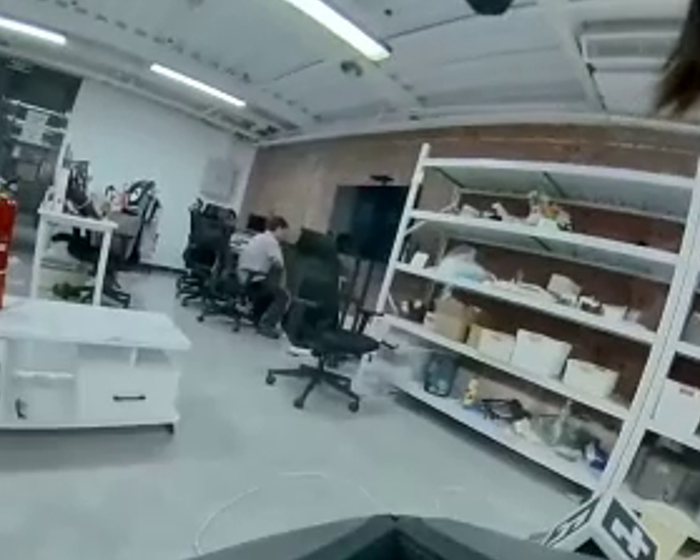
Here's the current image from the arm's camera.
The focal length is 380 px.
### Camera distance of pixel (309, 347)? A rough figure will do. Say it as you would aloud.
two hundred twenty-eight centimetres

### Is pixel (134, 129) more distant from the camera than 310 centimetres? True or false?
true

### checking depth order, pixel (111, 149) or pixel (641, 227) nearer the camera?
pixel (641, 227)

